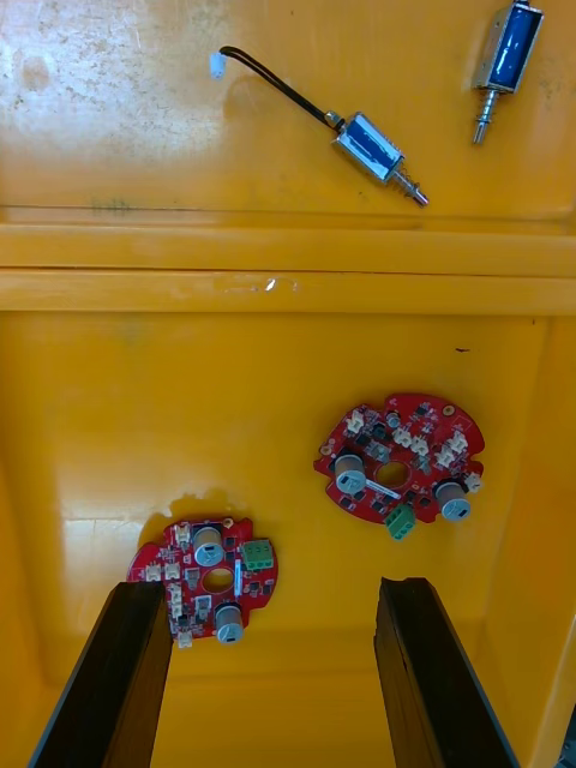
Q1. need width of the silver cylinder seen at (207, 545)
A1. About 0.015 m, judging by the image.

